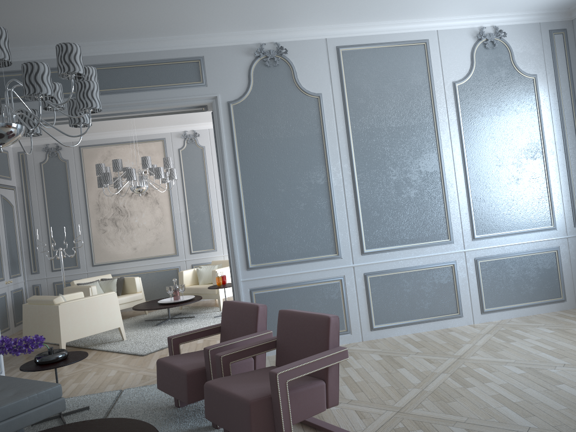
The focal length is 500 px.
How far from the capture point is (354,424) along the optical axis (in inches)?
106

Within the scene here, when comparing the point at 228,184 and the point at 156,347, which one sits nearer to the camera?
the point at 228,184

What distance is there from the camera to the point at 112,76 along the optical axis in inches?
163

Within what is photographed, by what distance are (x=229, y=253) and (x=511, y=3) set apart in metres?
3.25

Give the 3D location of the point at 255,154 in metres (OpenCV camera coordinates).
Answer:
(-0.28, -0.45, 4.26)

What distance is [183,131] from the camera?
25.5ft

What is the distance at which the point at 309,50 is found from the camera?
435cm

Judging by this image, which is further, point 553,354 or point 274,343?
point 553,354

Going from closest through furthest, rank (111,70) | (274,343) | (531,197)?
(274,343), (111,70), (531,197)

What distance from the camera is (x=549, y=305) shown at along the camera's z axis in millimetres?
4548

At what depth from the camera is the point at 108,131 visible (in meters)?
7.53

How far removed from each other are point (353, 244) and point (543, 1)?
269 centimetres

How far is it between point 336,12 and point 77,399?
3565mm

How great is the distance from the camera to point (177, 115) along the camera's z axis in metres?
7.03

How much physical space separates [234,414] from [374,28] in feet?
11.3

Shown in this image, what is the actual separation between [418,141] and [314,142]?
945mm

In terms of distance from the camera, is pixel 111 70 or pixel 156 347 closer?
pixel 111 70

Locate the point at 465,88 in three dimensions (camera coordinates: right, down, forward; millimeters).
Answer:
(1606, -1074, 4514)

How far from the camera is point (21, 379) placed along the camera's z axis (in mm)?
2996

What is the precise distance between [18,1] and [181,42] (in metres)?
1.28

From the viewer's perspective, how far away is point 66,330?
4993 millimetres

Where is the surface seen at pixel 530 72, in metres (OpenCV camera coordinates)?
(2.24, -1.24, 4.60)

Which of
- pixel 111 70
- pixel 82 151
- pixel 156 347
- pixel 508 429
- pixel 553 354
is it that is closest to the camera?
pixel 508 429
